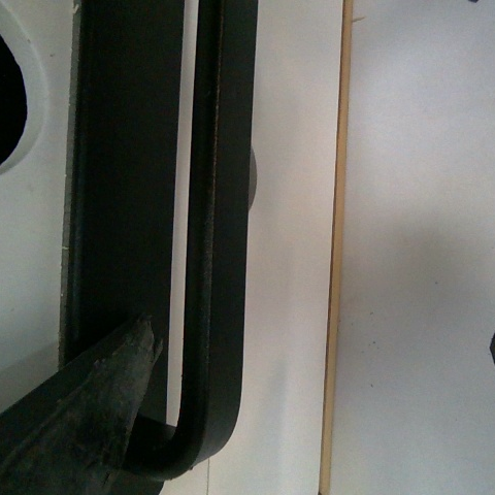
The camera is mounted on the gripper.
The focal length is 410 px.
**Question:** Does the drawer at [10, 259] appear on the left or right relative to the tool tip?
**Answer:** Left.

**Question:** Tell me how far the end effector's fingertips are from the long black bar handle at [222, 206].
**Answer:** 0.042 m.

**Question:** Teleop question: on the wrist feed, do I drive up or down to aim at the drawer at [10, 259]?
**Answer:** Up.

